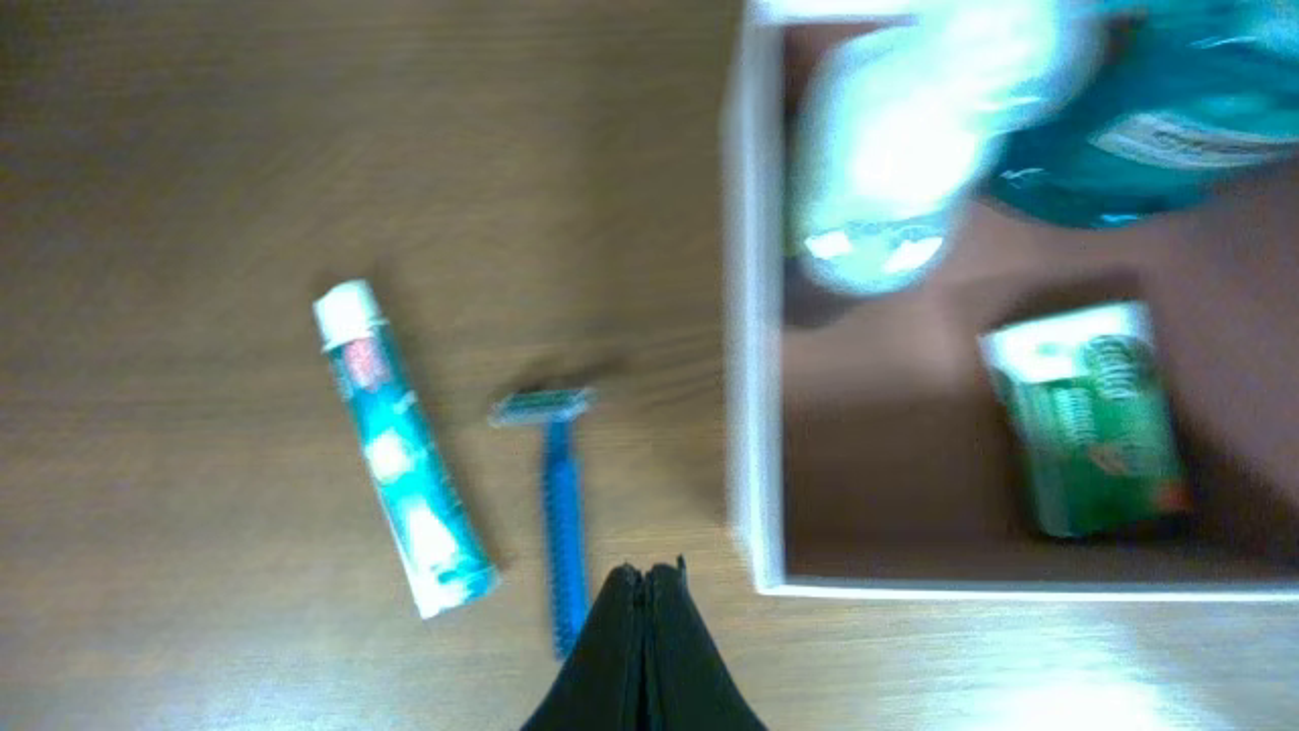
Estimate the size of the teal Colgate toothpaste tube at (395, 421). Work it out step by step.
Physical size ≈ 14.8 cm
Edges: (345, 282), (461, 603)
Apparent size = √((461 - 345)² + (603 - 282)²) = 341 px
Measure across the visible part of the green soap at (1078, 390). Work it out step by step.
Physical size ≈ 9.0 cm
Edges: (1061, 315), (1110, 531)
Apparent size = √((1110 - 1061)² + (531 - 315)²) = 221 px
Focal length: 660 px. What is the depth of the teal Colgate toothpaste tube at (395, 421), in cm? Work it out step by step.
Depth = focal length · physical size / apparent size = 660 · 14.8 / 341 = 28.6 cm
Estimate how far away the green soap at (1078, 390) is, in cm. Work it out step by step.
Depth = focal length · physical size / apparent size = 660 · 9.0 / 221 = 26.9 cm
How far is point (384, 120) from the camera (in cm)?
31.1
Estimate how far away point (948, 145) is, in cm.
16.8
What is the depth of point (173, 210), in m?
0.311
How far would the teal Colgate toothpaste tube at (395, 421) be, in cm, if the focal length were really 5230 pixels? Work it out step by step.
Depth = focal length · physical size / apparent size = 5230 · 14.8 / 341 = 227.0 cm
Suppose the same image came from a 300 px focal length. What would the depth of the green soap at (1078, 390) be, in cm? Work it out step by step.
Depth = focal length · physical size / apparent size = 300 · 9.0 / 221 = 12.2 cm
